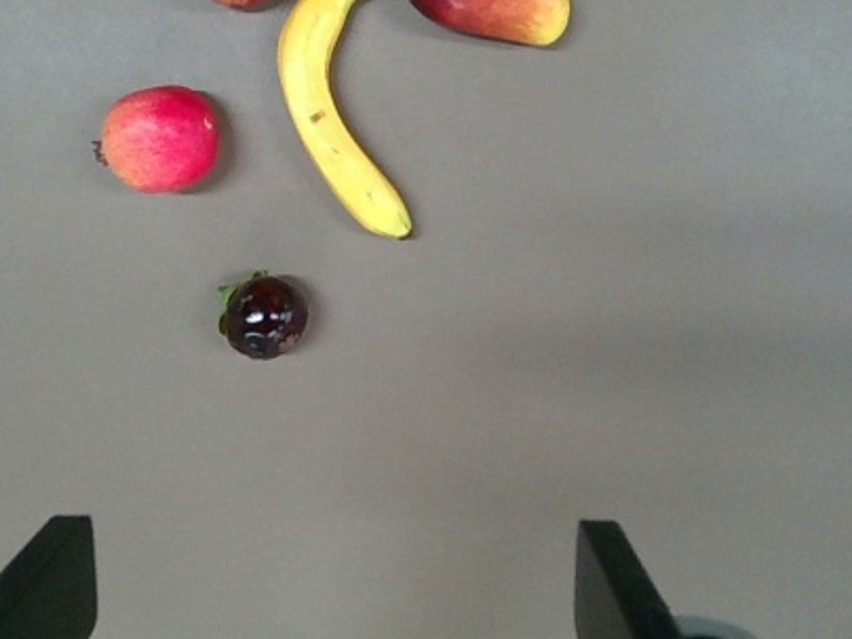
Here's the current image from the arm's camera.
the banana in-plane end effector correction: Left by 0.042 metres; up by 0.177 metres
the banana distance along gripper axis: 0.408 metres
